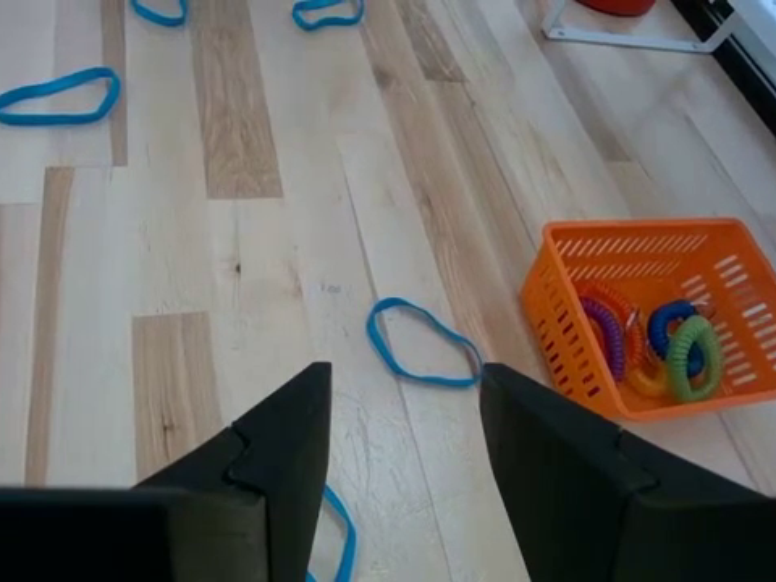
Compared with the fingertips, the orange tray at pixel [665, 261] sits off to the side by 19 cm to the right.
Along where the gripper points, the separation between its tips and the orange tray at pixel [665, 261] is 23 cm.
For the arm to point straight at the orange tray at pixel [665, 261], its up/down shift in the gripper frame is 4 cm down.
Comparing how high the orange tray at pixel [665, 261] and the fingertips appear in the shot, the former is higher.
